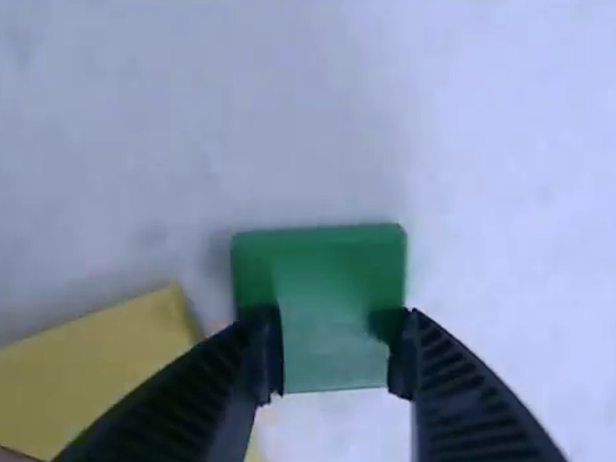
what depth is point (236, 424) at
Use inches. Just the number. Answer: 4.1
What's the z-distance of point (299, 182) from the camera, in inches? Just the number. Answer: 4.7
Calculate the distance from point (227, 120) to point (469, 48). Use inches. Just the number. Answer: 1.9
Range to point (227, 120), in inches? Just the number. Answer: 4.6
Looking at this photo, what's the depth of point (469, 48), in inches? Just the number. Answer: 4.4
